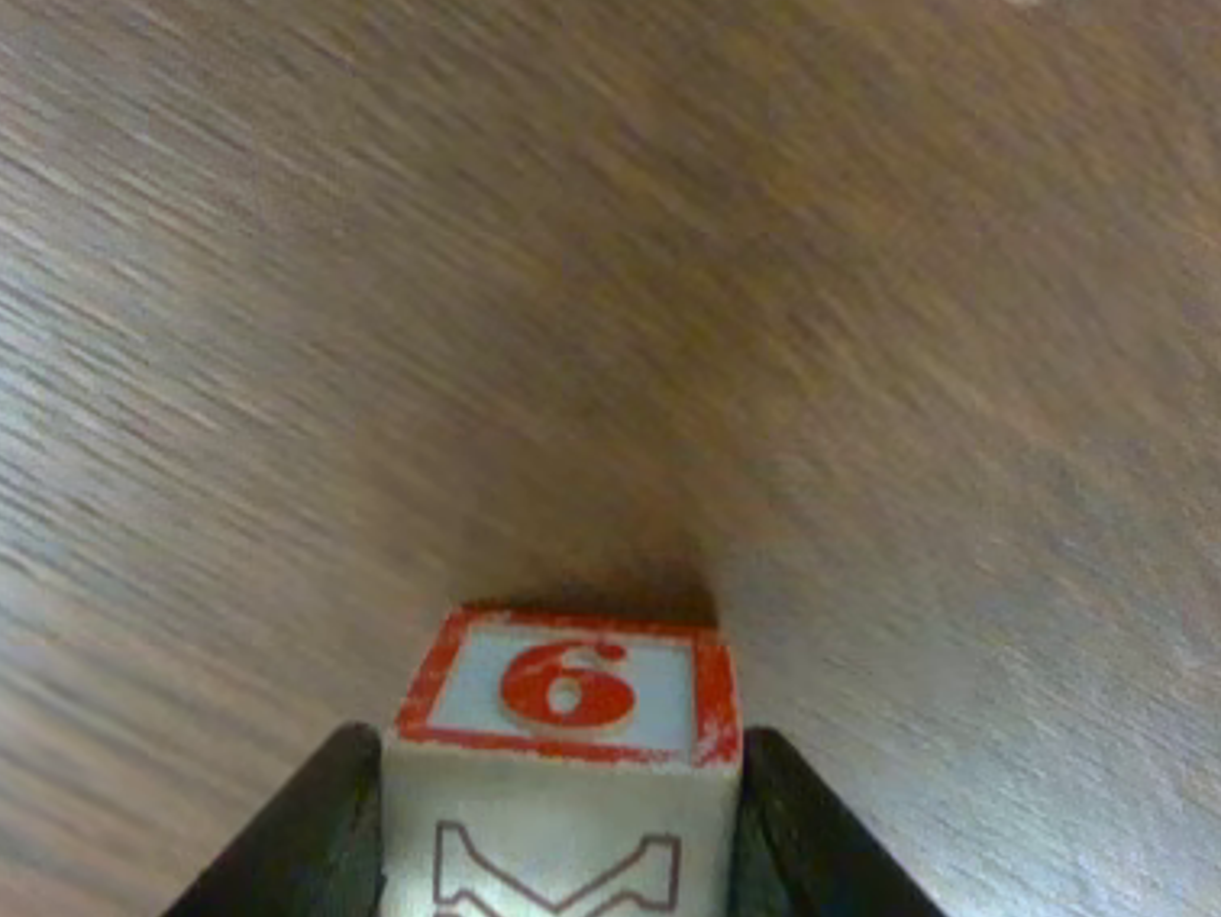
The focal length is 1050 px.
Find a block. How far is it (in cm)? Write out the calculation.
Location: (566, 737)
Edge pixels: (385, 794), (734, 801)
Apparent span = √((734 - 385)² + (801 - 794)²) = 349 px
True span ≈ 2.7 cm
Depth = focal length · true span / apparent span = 1050 · 2.7 / 349 = 8.1 cm
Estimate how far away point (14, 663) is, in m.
0.120
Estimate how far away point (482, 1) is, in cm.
10.1
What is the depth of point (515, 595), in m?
0.111
